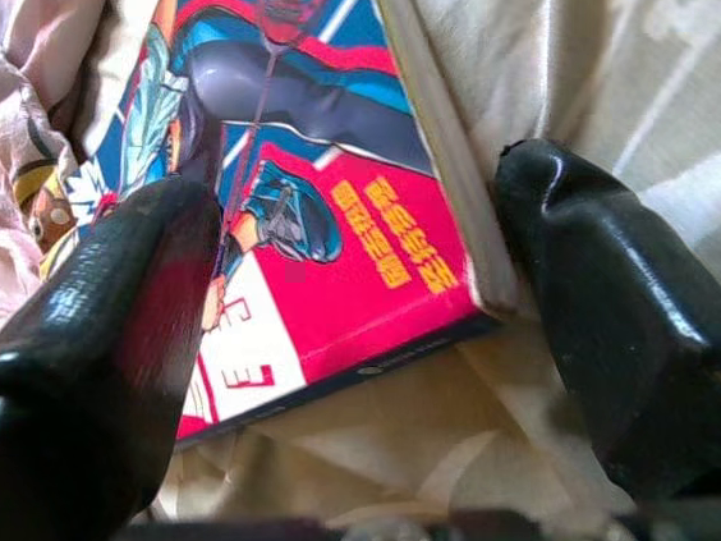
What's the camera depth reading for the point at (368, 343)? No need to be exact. 10 centimeters
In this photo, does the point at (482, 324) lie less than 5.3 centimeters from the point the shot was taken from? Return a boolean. false
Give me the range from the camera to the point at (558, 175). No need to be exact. 7 centimeters
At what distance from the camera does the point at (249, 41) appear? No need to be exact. 14 centimeters
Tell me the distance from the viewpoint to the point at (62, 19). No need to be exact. 29 centimeters
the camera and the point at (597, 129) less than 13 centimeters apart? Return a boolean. true
